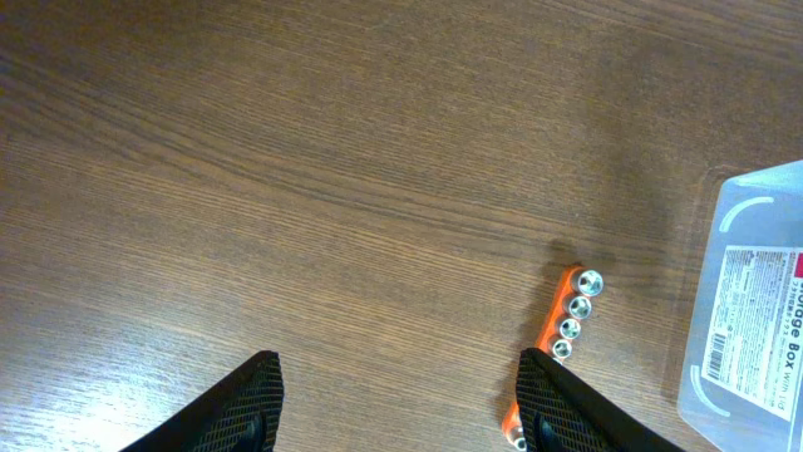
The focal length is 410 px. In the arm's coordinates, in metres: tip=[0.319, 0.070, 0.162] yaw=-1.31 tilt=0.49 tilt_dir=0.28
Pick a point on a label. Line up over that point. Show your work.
Label: at (754, 344)
Spot straight below the gripper: (403, 287)
Error right in the picture: about 0.172 m
Error up in the picture: about -0.019 m
Picture right, in the arm's axes = (cos(yaw), sin(yaw)) = (cos(-1.31), sin(-1.31)) = (0.258, -0.966)
Picture up, in the arm's axes = (-sin(yaw), cos(yaw)) = (0.966, 0.258)
Move = error right * picture right + error up * picture up = 0.172 * (0.258, -0.966) + (-0.019) * (0.966, 0.258) = (0.026, -0.171) m
New position = tip + move = (0.319, 0.070) + (0.026, -0.171) = (0.345, -0.101) m
Length of the move = sqrt(0.026^2 + (-0.171)^2) = 0.173 m
Lined up before the move (within 0.02 m)? 0.173 >= 0.02, so no
